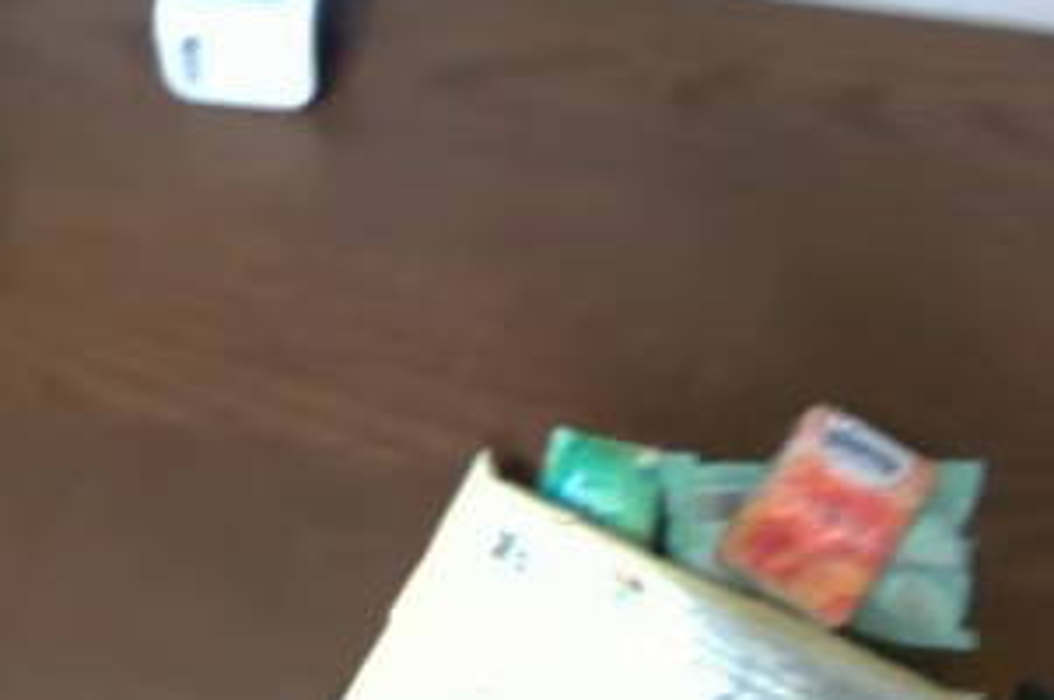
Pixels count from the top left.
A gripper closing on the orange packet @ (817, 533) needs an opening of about 5.3 centimeters.
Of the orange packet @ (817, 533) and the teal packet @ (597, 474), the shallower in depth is the orange packet.
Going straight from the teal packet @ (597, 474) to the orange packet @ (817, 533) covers 9.8 centimeters.
